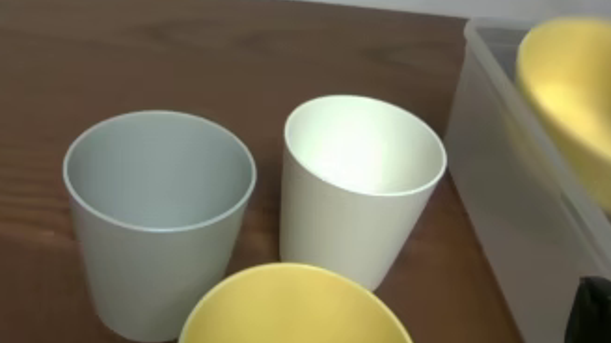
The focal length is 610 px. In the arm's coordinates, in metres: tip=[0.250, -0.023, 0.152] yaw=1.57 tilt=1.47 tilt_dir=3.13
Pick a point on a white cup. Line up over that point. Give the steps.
White cup: at (364, 151)
Going straight down, the gripper lands: below the image
Error right in the image ~ 0.068 m
Error up in the image ~ 0.195 m
Image right, in the arm's axes = (cos(yaw), sin(yaw)) = (cos(1.57), sin(1.57)) = (0.001, 1.000)
Image up, in the arm's axes = (-sin(yaw), cos(yaw)) = (-1.000, 0.001)
Move = error right * image right + error up * image up = 0.068 * (0.001, 1.000) + 0.195 * (-1.000, 0.001) = (-0.195, 0.068) m
Target = tip + move = (0.250, -0.023) + (-0.195, 0.068) = (0.055, 0.045) m
Length of the move = sqrt((-0.195)**2 + 0.068**2) = 0.207 m
Lined up to begin with (within 0.02 m)? 0.207 >= 0.02, so no
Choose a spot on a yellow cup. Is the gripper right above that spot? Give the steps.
Yellow cup: at (595, 69)
Going straight down, the gripper lands: below the image
Error right in the image ~ 0.215 m
Error up in the image ~ 0.262 m
Image right, in the arm's axes = (cos(yaw), sin(yaw)) = (cos(1.57), sin(1.57)) = (0.001, 1.000)
Image up, in the arm's axes = (-sin(yaw), cos(yaw)) = (-1.000, 0.001)
Move = error right * image right + error up * image up = 0.215 * (0.001, 1.000) + 0.262 * (-1.000, 0.001) = (-0.262, 0.215) m
Target = tip + move = (0.250, -0.023) + (-0.262, 0.215) = (-0.012, 0.192) m
Length of the move = sqrt((-0.262)**2 + 0.215**2) = 0.339 m
Lined up (within 0.02 m)? 0.339 >= 0.02, so no
